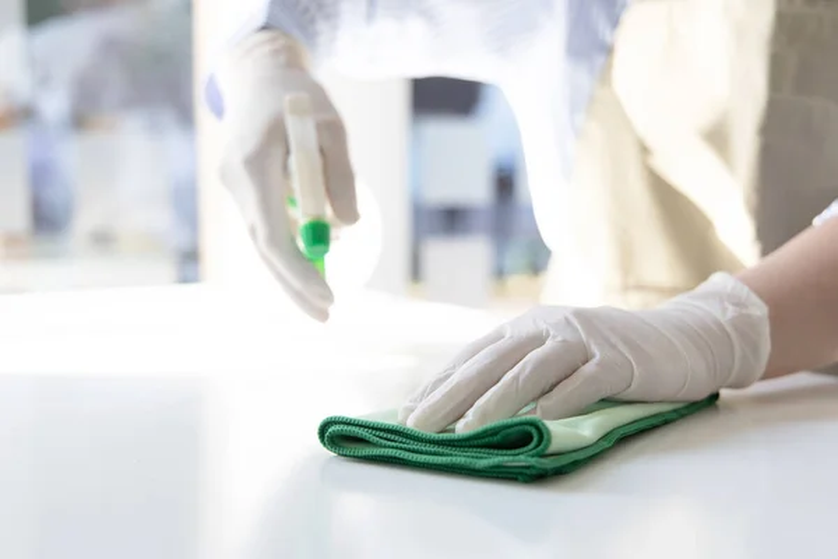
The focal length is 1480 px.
Guess how far the green microfiber cloth is from the lens. Report lengths in inches.
=> The green microfiber cloth has a depth from the camera of 27 in.
What is the distance between the camera and point (545, 351) (inches)?
=> Point (545, 351) has a depth from the camera of 30 in.
which is deeper point (300, 127) or the glove cuff at (736, 324)
=> As for point (300, 127) and the glove cuff at (736, 324), the farther away is point (300, 127).
Please determine how far apart point (680, 273) and the white latex glove at (601, 358) are. Report lengths in inches.
=> Straight-line distance, point (680, 273) to the white latex glove at (601, 358): 13 in.
Which has the lower depth value, the white latex glove at (601, 358) or point (680, 273)?
=> Between point (680, 273) and the white latex glove at (601, 358), the nearer to the camera turns out to be the white latex glove at (601, 358).
distance from the glove cuff at (736, 324) to the green microfiber cloth at (502, 439) (inches)?
=> As the crow flies, the glove cuff at (736, 324) to the green microfiber cloth at (502, 439) is 9 in.
